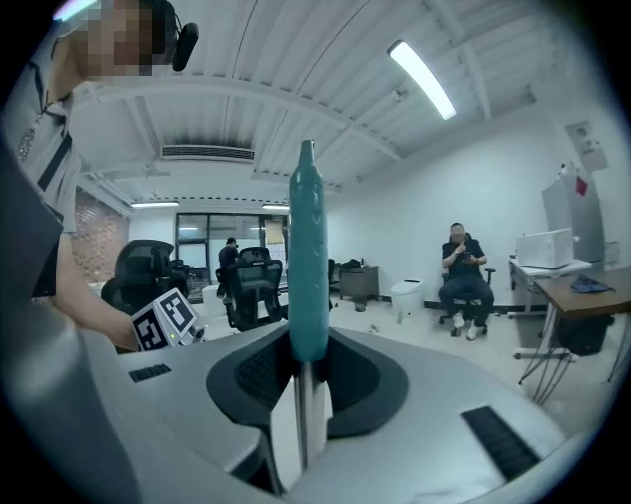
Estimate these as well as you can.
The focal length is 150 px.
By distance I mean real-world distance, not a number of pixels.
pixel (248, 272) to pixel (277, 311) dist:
0.5 metres.
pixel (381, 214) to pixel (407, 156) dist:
1.2 metres.
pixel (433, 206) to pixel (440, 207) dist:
0.1 metres.
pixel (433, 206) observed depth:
2.0 metres.
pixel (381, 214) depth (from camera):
2.8 metres.
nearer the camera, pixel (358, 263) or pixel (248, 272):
Pixel (248, 272).
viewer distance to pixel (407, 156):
2.2 metres.
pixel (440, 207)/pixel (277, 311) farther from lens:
Pixel (440, 207).
